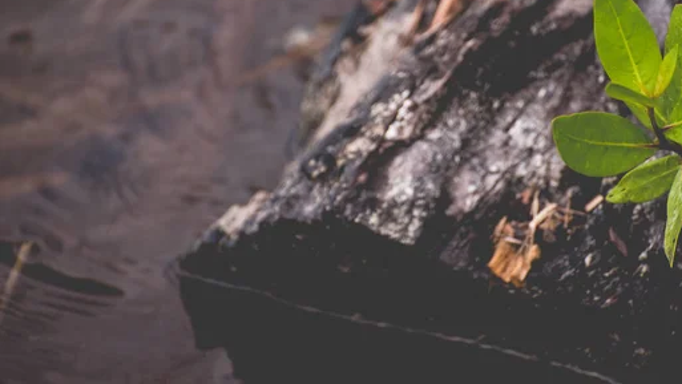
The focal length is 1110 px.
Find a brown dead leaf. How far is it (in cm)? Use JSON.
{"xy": [513, 262], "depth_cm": 59.8}
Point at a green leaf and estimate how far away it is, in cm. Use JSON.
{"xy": [625, 39], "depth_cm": 49.7}
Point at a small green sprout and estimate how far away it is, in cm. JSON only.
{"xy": [669, 108], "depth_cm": 50.5}
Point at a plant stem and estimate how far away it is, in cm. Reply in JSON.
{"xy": [673, 145], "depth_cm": 51.2}
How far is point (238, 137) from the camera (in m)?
0.813
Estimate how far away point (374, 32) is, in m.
0.761
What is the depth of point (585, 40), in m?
0.638
